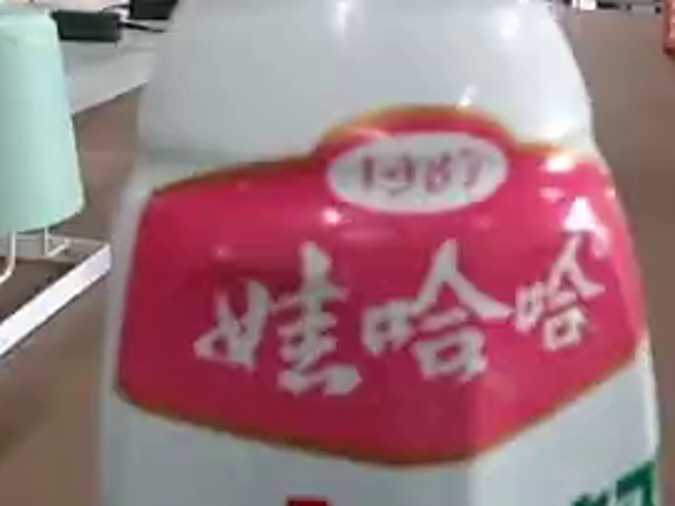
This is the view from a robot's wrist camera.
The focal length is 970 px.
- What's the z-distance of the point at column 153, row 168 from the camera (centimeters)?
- 8.6 centimeters
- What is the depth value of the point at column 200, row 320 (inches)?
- 3.2 inches
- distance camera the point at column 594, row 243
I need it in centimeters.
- 8.2 centimeters
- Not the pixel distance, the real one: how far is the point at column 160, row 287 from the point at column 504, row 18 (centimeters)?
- 3.7 centimeters
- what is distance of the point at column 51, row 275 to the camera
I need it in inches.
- 22.1 inches
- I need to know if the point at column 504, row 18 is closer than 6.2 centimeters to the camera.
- no
